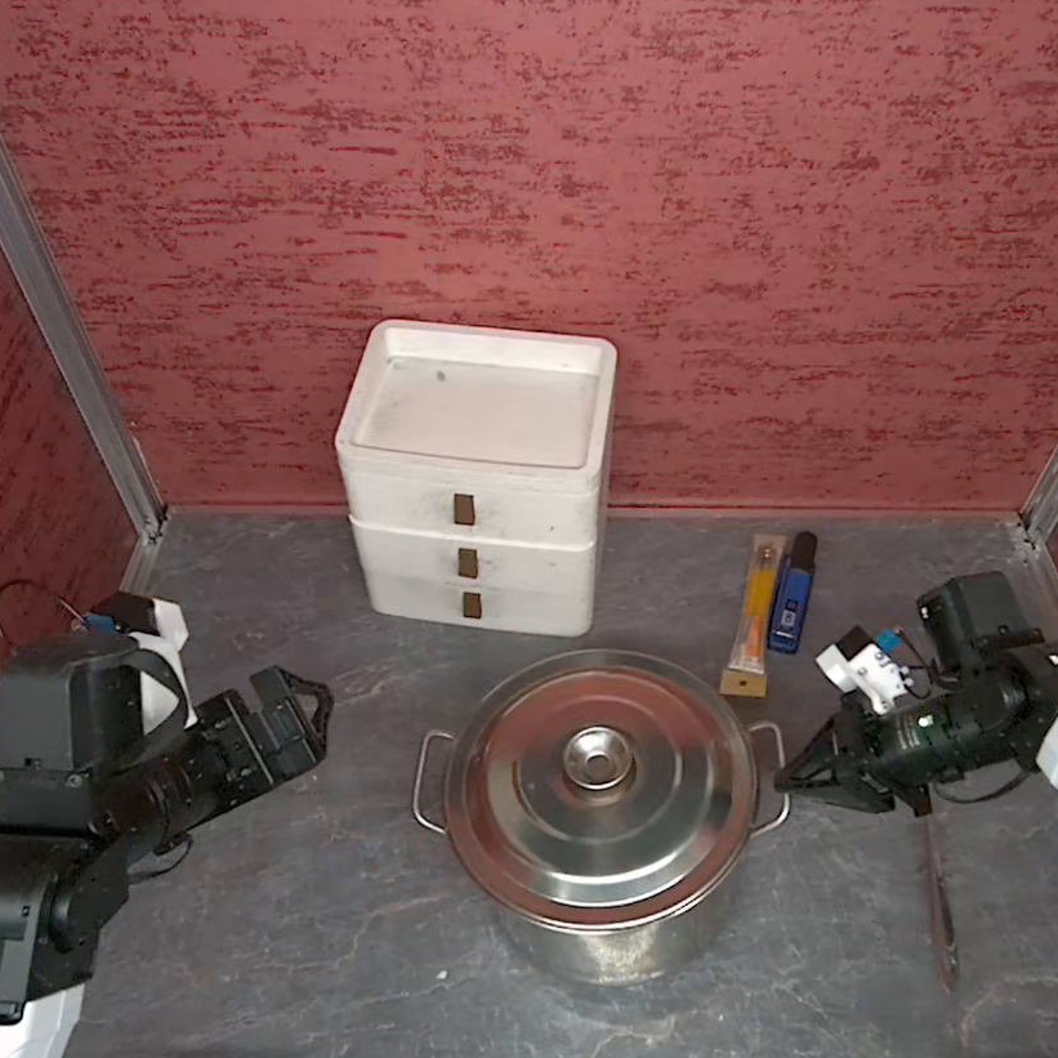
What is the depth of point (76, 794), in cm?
43.7
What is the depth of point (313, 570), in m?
1.171
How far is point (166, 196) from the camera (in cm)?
93.4
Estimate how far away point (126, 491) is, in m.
1.209
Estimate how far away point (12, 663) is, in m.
0.435
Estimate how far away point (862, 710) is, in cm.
69.4
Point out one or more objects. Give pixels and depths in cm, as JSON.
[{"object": "blue black stapler", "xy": [794, 598], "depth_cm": 108.6}]
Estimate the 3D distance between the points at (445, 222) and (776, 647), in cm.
59.3
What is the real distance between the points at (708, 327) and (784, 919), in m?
0.632
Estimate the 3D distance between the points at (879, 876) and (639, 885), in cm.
33.6
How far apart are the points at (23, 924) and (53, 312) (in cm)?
83.2
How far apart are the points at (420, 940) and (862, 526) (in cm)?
76.4
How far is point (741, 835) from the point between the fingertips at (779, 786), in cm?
5.3
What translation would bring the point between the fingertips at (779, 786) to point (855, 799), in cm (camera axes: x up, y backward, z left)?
0.3, 6.5, -4.1
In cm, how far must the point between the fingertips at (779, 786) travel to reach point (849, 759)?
10.3
